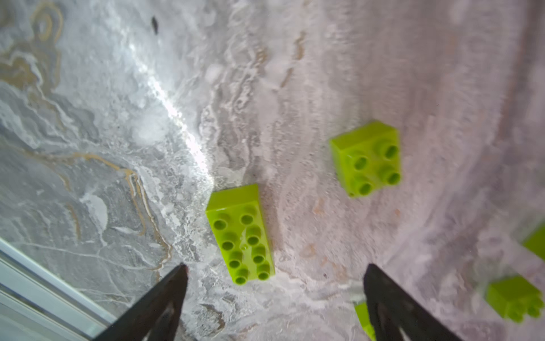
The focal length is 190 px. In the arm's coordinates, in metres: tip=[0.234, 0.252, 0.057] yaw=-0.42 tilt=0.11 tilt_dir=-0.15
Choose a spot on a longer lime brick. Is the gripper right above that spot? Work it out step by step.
Longer lime brick: pixel (233, 210)
Going straight down, the gripper lands at: (266, 211)
Offset right in the image ≈ -0.022 m
Offset up in the image ≈ 0.017 m
Image right, in the arm's axes = (cos(yaw), sin(yaw)) = (cos(-0.42), sin(-0.42)) = (0.913, -0.408)
Image up, in the arm's axes = (-sin(yaw), cos(yaw)) = (0.408, 0.913)
Move = offset right · image right + offset up · image up = -0.022 · (0.913, -0.408) + 0.017 · (0.408, 0.913) = (-0.013, 0.024) m
Goal = tip + move = (0.234, 0.252) + (-0.013, 0.024) = (0.221, 0.276) m
Length of the move = √((-0.013)² + 0.024²) = 0.027 m
Lined up (within 0.02 m)? 0.027 ≥ 0.02, so no
